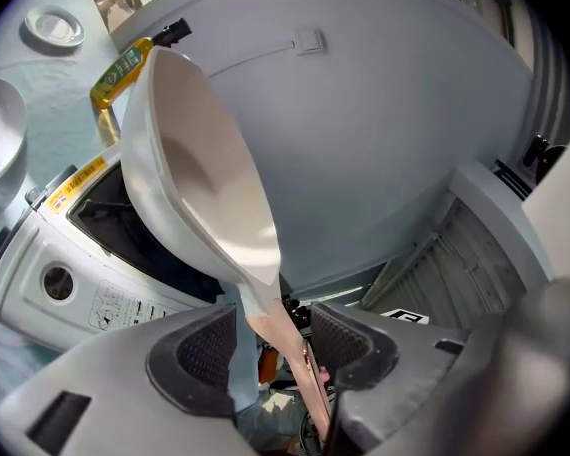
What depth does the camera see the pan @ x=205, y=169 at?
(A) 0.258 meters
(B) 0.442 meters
(A) 0.258 meters
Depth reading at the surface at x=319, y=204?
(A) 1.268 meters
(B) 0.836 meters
(B) 0.836 meters
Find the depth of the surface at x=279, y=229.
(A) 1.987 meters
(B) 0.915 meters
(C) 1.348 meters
(B) 0.915 meters
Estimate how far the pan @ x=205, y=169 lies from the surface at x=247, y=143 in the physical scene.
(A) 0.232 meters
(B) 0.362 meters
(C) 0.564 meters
(B) 0.362 meters
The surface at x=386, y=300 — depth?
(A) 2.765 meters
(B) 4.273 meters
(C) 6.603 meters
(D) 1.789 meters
(A) 2.765 meters
